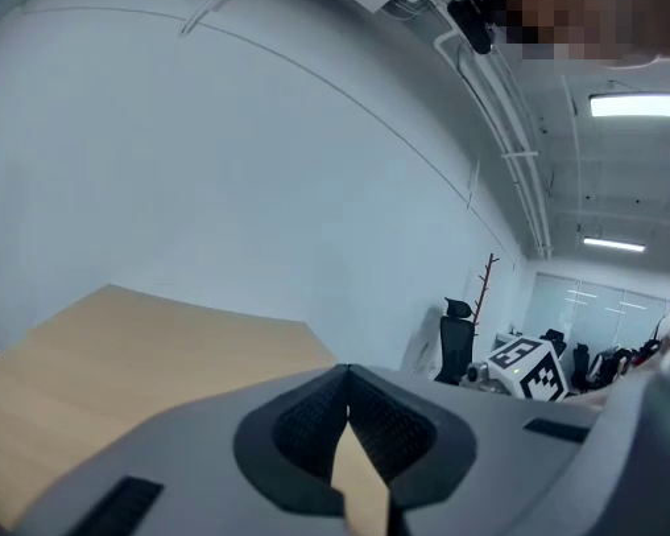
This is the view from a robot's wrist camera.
far object the spot at (x=216, y=115) vs the spot at (x=344, y=334) = spot at (x=344, y=334)
estimated depth of the spot at (x=493, y=247) (m) = 2.29
line length the spot at (x=492, y=169) to the spot at (x=325, y=186) (m) = 2.50
